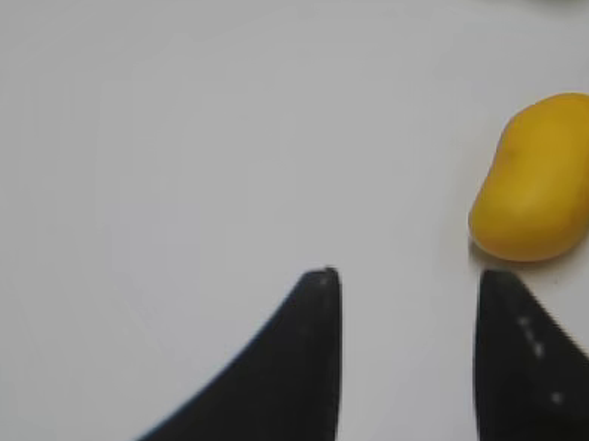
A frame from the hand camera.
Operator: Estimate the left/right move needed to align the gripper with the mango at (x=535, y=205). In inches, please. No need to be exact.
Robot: Right: 3 inches.
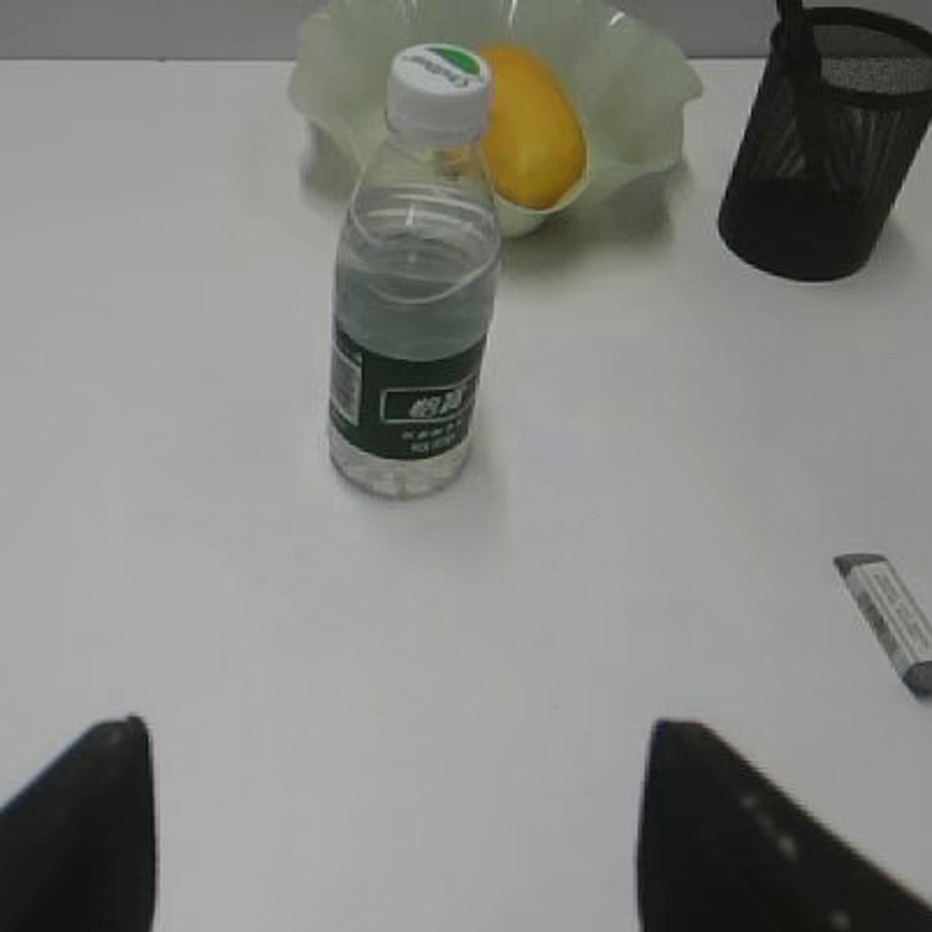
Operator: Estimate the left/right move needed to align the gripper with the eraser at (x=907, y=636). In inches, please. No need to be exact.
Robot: Right: 8 inches.
